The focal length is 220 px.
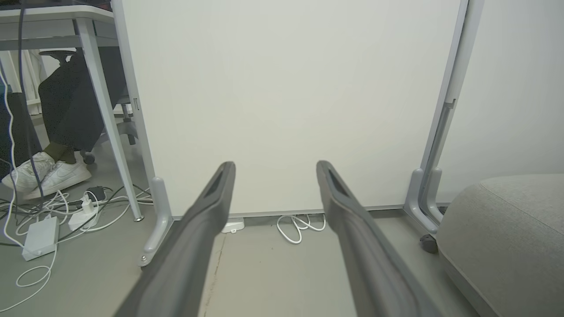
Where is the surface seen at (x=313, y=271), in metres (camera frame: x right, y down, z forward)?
(0.100, 0.382, 0.674)

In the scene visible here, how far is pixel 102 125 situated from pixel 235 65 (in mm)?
1129

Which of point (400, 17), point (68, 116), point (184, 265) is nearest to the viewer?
point (184, 265)

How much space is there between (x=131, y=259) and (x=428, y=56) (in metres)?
1.18

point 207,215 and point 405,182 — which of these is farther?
point 405,182

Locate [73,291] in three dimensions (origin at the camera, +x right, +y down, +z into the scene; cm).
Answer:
(-61.5, 41.4, 59.0)

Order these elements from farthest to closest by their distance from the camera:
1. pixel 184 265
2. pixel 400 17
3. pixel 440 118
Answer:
pixel 440 118
pixel 400 17
pixel 184 265

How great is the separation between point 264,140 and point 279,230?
0.37 m

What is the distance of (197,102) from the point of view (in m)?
0.66

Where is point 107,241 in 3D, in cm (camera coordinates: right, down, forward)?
(-65.6, 34.0, 77.8)

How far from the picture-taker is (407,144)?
2.538 ft

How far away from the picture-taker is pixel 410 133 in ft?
2.49

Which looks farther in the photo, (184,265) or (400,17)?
(400,17)

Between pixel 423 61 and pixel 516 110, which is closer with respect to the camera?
pixel 423 61

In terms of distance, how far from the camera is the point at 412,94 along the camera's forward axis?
0.71 m

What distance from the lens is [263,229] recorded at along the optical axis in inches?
33.52

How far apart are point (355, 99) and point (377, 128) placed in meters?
0.14

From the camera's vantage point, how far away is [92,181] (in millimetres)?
1210

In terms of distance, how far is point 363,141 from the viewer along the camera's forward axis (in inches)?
29.68

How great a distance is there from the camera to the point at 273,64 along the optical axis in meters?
0.64

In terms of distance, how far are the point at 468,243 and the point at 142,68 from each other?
0.99 meters

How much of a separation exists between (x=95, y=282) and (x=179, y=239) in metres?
0.86

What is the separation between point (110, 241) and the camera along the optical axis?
2.554ft
